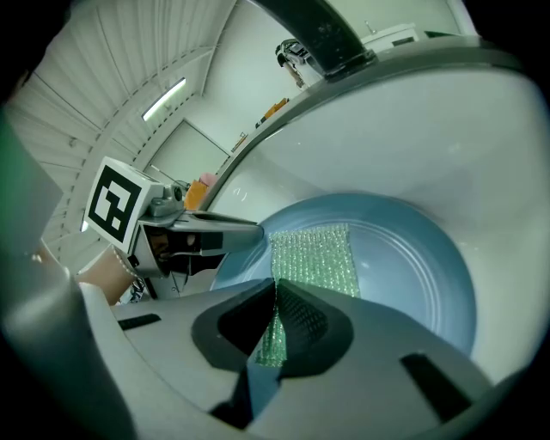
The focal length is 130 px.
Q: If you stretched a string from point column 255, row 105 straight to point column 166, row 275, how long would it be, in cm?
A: Estimated: 397.5 cm.
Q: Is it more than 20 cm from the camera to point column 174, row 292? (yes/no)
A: no
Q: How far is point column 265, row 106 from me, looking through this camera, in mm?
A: I'd say 2667 mm.
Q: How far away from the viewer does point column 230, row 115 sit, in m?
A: 3.368 m.
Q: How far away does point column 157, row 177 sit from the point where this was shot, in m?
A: Looks like 2.934 m.
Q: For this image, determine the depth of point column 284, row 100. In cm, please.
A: Roughly 223.8 cm.
